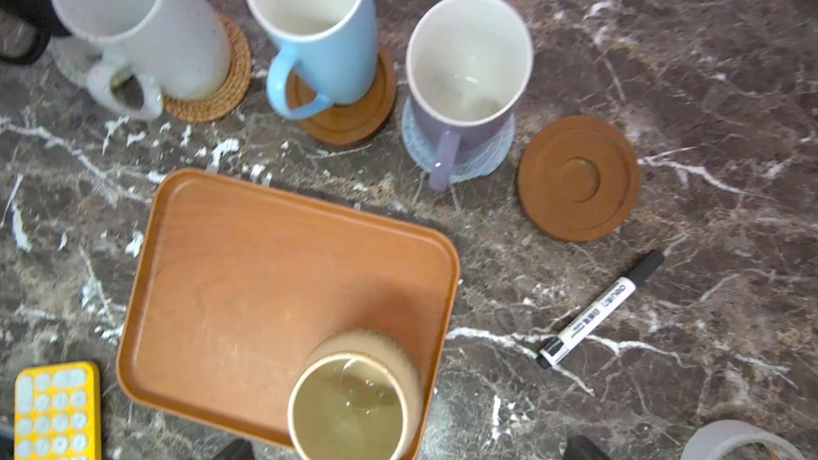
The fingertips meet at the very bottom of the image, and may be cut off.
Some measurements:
what is distance of the tray at (247,282) to the camera
Report lengths in cm.
Answer: Around 32.4 centimetres.
Checking alignment with the tray at (247,282): does the arm go left or right?
Answer: Left.
Along the gripper's pointing direction, how far is the fingertip plane from the bare wooden coaster at (578,178) (cm)?
Answer: 24.7 centimetres or so.
How much lateral travel brings the tool tip in line with the bare wooden coaster at (578,178) (cm)?
Answer: Best guess: 16.0 centimetres to the right.
which way in the cam pic up or down so the jaws face the bare wooden coaster at (578,178)
Answer: Camera frame says up.
